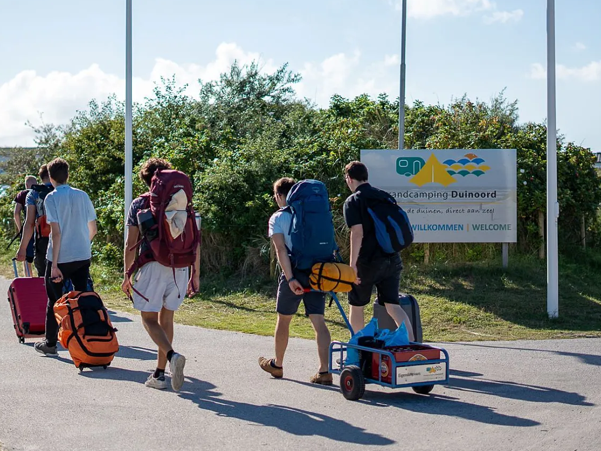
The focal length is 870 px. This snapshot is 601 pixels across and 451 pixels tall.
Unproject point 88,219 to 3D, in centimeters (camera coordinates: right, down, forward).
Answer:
(-195, -6, 793)

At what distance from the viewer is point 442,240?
500 inches

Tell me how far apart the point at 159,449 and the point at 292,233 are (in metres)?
2.27

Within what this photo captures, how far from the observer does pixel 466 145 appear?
1414 cm

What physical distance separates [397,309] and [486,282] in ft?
16.9

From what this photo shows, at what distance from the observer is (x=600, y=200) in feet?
49.7

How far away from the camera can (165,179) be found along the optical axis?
6562 millimetres

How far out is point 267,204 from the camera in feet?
43.9

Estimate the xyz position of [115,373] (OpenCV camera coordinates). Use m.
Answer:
(-1.57, 1.26, 7.32)

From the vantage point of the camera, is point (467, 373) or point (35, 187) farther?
point (35, 187)

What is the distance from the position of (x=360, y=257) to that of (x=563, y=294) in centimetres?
577

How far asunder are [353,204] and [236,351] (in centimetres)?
222

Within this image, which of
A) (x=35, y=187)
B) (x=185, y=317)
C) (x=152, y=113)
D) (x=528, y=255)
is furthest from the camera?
(x=152, y=113)

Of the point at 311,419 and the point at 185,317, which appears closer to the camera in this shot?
the point at 311,419

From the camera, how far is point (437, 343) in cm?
941

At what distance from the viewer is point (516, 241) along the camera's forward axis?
1286 centimetres

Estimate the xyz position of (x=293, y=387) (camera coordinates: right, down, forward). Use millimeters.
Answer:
(-59, 1298, 6990)

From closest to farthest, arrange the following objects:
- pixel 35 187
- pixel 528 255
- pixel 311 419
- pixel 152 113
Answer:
pixel 311 419 → pixel 35 187 → pixel 528 255 → pixel 152 113

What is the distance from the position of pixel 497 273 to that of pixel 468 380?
18.1ft

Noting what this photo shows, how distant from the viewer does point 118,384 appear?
690 centimetres

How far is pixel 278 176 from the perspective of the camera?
1372cm

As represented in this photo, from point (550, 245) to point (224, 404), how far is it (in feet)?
18.6

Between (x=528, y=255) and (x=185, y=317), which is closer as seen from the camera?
(x=185, y=317)
